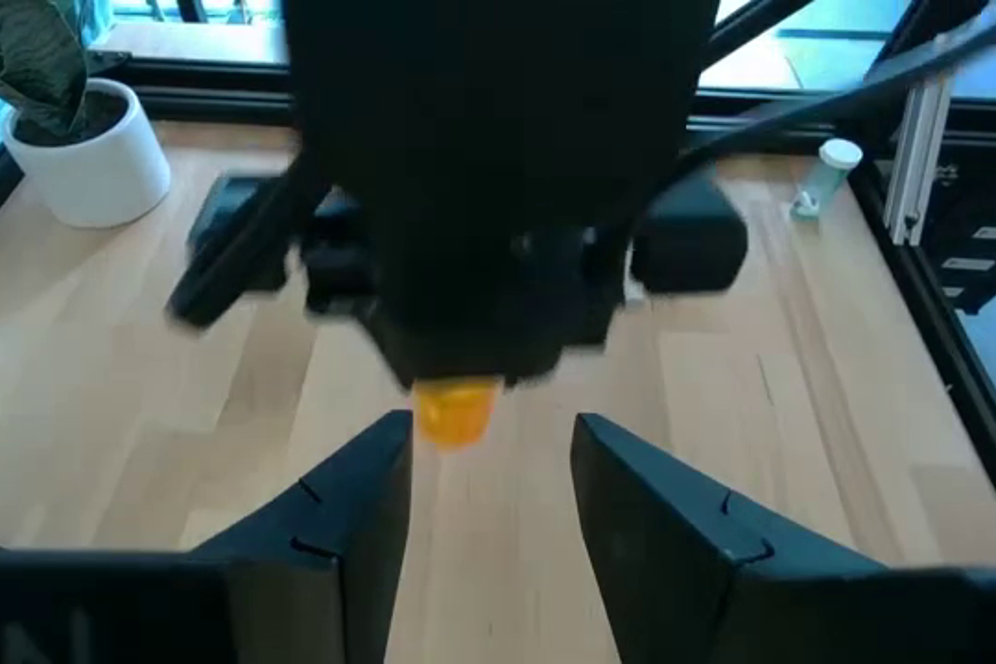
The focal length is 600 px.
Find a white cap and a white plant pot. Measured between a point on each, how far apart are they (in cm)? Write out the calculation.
White cap: pixel (838, 150), depth ≈ 44.6 cm
White plant pot: pixel (100, 177), depth ≈ 45.3 cm
Gap across the image ≈ 56.0 cm
Depth gap = 45.3 - 44.6 = 0.7 cm
Distance = sqrt(gap across the image^2 + depth gap^2) = sqrt(56.0^2 + 0.7^2) = 56.0 cm
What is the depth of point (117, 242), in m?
0.475
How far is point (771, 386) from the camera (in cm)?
39.5
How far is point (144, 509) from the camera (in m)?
0.346
